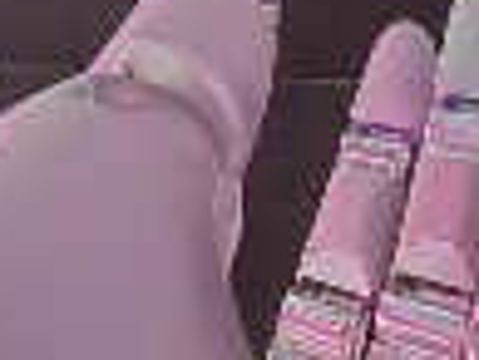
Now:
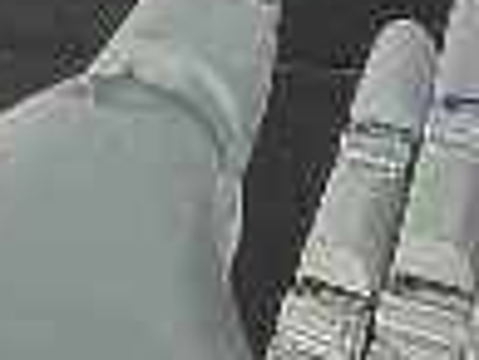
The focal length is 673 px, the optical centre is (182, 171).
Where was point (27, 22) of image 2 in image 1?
[34, 31]
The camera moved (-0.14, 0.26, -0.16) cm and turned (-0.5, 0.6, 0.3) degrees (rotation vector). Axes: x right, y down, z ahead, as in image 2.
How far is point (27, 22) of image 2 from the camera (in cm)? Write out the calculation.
Match in image 1: (34, 31)
Lens distortion: too large to triangulate
Depth ≈ 102.2 cm
